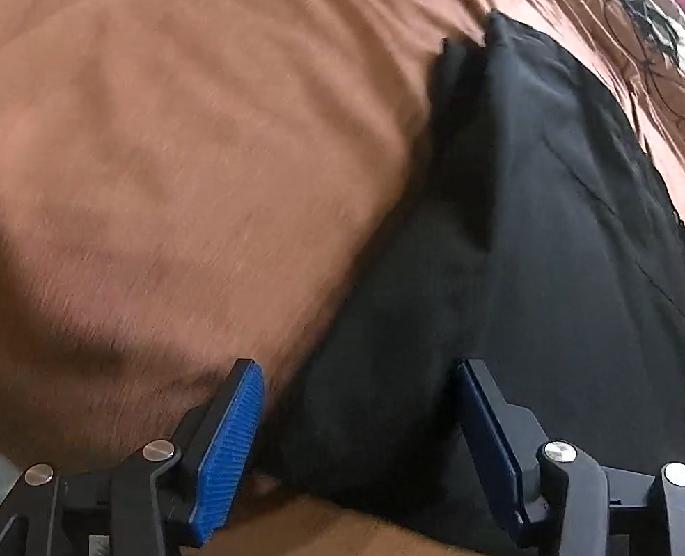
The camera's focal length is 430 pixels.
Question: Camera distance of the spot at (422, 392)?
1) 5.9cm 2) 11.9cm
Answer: 2

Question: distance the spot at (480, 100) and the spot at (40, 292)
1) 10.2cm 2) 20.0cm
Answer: 2

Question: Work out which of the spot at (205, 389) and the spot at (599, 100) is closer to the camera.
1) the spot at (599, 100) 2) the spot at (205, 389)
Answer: 2

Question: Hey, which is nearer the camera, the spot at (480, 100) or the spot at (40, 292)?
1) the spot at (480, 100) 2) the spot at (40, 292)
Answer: 2

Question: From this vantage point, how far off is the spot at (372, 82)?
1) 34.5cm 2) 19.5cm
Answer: 2

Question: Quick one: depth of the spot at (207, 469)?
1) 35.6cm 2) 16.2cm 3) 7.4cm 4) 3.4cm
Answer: 3

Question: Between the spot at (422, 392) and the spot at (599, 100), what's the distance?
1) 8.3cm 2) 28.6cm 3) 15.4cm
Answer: 2

